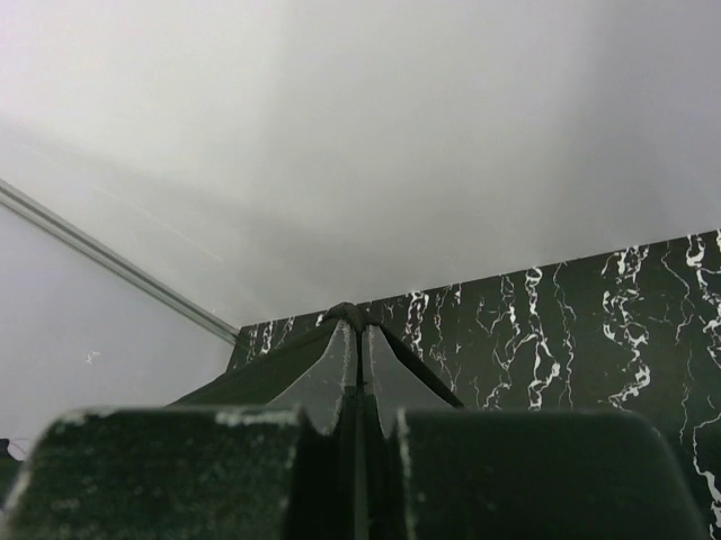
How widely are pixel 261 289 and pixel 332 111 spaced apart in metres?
0.498

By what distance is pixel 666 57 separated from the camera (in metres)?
0.431

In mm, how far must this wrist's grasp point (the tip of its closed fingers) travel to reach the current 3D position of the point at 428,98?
429

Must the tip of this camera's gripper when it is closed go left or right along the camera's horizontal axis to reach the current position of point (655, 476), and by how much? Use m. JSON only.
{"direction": "right", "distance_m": 0.022}

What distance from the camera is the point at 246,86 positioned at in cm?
52.9

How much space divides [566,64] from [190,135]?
0.476 meters

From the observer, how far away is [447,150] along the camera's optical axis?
1.858ft

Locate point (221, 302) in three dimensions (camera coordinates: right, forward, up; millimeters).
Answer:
(-332, 1020, -63)

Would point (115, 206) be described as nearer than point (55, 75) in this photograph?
No

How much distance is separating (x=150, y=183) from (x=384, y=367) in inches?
28.19

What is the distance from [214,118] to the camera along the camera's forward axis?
0.577m

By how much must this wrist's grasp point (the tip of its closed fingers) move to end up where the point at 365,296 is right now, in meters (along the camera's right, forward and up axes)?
(0.003, 0.754, -0.025)

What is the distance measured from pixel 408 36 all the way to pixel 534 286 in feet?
1.443

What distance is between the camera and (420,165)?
59.4 centimetres

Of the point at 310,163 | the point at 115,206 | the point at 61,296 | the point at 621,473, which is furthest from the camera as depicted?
the point at 61,296

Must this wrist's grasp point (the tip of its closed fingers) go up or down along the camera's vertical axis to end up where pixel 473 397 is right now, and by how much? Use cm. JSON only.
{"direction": "down", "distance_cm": 16.7}

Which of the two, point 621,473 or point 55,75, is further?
point 55,75

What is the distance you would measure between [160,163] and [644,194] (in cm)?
68.8

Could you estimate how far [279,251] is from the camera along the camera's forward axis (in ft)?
2.663

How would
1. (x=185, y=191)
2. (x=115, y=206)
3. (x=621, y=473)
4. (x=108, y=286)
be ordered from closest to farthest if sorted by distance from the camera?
(x=621, y=473) → (x=185, y=191) → (x=115, y=206) → (x=108, y=286)

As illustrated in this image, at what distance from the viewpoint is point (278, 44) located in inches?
18.88

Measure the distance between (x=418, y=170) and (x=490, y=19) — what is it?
21.1 centimetres

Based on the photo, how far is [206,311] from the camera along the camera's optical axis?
42.08 inches

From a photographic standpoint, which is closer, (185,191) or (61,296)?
(185,191)

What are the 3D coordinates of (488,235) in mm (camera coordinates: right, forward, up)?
(194, 692, 61)

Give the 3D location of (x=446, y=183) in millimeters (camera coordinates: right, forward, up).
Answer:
(114, 614, 126)

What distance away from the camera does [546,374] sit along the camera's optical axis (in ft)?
2.049
